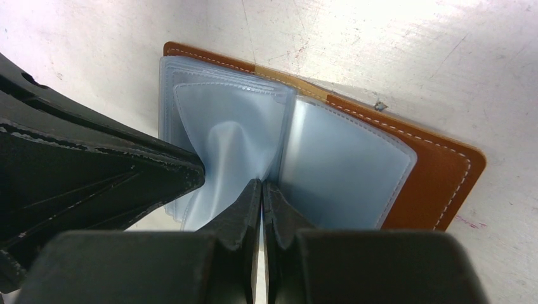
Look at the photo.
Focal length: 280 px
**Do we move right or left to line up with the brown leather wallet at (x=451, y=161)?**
Right

